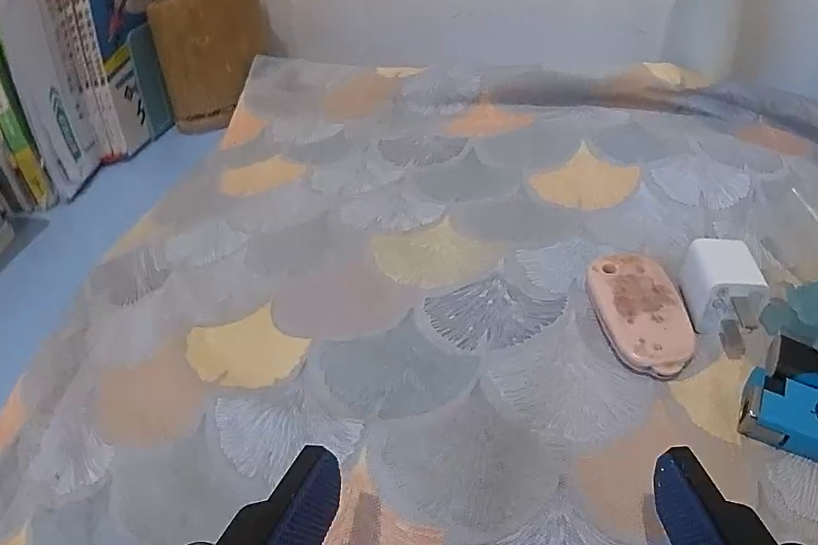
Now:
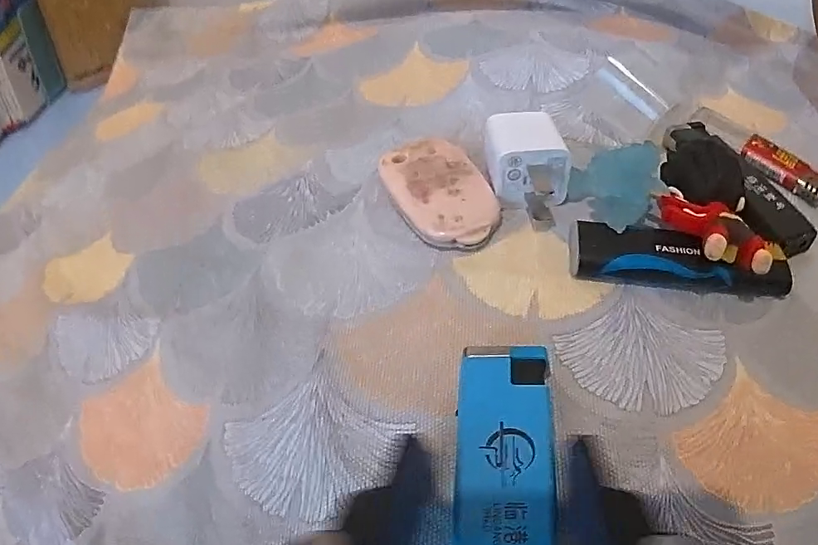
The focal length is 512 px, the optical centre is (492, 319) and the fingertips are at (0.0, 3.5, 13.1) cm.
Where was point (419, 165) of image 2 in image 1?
[627, 282]
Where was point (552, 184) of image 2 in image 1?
[752, 318]
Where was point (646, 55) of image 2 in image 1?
[794, 173]
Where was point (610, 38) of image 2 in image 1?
[758, 151]
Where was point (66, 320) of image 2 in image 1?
[229, 405]
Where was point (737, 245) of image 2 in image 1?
out of view
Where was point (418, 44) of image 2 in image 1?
[585, 142]
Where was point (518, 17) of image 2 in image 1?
[672, 122]
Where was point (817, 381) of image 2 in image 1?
out of view
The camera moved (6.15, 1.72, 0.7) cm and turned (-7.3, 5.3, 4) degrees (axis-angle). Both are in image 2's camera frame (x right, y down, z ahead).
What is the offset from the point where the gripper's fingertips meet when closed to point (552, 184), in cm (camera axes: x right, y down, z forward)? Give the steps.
In image 1: (752, 318)
Lens distortion: too large to triangulate
Estimated depth ≈ 18.0 cm
Right of the camera ≈ 2.2 cm
Down from the camera ≈ -4.9 cm
From the fingertips = (right, down, depth) − fingertips = (2.2, -4.9, 18.0) − (0.0, 3.5, 13.1) = (2.2, -8.4, 4.9) cm
Is that point where the fingertips would close? no
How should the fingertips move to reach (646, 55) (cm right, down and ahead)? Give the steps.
In image 1: (794, 173)
Lens distortion: too large to triangulate
Estimated depth ≈ 25.3 cm
Right of the camera ≈ 8.7 cm
Down from the camera ≈ -14.9 cm
From the fingertips = (right, down, depth) − fingertips = (8.7, -14.9, 25.3) − (0.0, 3.5, 13.1) = (8.7, -18.4, 12.2) cm
Is that point where the fingertips would close? no
